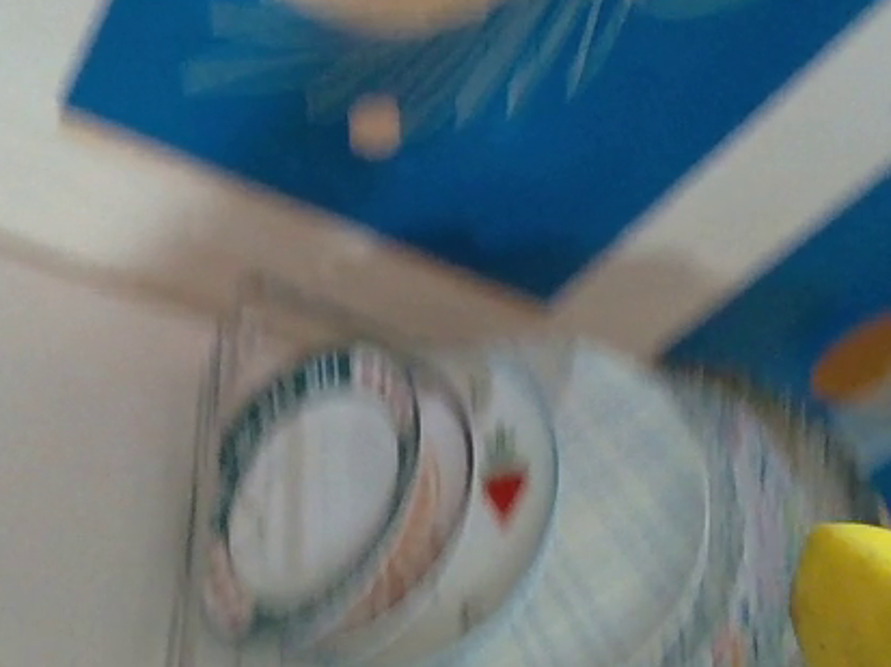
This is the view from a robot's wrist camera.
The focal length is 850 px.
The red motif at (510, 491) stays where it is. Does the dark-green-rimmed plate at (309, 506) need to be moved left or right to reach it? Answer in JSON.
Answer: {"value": "right"}
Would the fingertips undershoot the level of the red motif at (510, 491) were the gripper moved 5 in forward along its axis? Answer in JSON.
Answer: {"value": true}
